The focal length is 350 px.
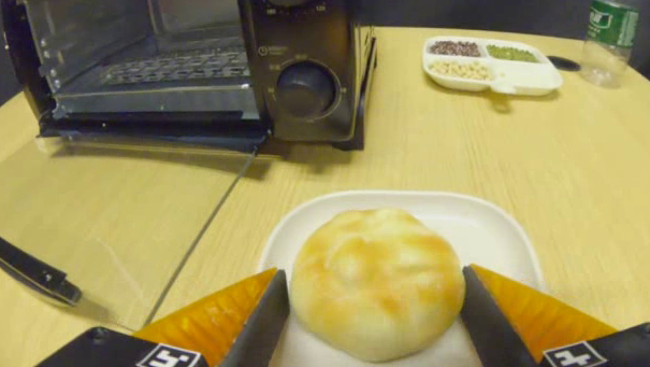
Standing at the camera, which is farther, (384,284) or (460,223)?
(460,223)

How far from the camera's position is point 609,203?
0.183 m

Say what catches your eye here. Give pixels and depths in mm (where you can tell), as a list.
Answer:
- bun (378, 282): 124 mm
- oven (185, 27)

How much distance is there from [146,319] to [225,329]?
0.322ft

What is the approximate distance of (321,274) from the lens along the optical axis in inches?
5.27

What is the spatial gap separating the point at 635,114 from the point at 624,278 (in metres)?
0.253

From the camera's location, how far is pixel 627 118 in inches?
10.02

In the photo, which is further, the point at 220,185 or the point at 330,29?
the point at 220,185

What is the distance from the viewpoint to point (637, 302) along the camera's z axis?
123 millimetres

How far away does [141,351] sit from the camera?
0.076 meters

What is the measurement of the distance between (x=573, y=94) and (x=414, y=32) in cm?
29.3

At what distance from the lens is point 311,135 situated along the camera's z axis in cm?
24.4

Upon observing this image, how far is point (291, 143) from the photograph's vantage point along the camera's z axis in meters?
0.286

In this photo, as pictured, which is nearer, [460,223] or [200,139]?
[460,223]

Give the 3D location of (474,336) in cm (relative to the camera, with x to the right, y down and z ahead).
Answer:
(5.7, 7.2, 11.7)

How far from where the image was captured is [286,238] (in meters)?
0.198

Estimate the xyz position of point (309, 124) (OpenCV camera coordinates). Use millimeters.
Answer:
(-11, -46, 238)

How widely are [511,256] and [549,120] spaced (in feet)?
0.619
